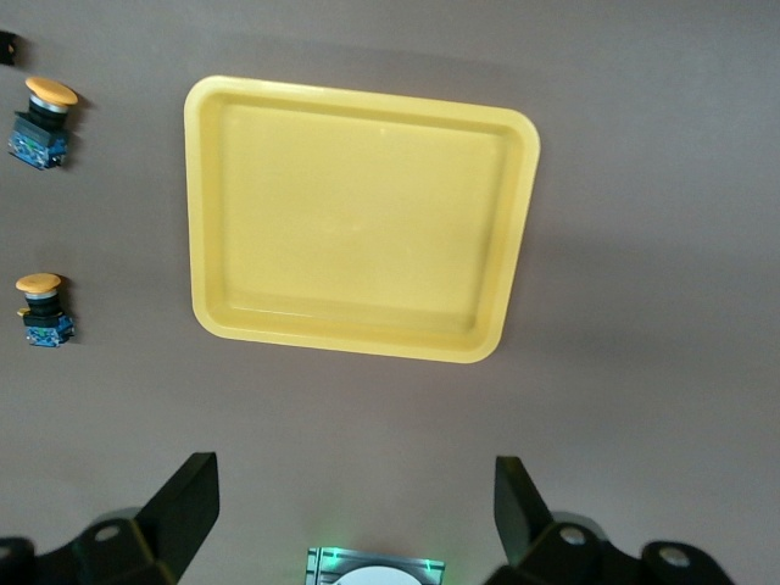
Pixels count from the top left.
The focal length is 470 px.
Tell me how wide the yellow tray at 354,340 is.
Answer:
13.2 in
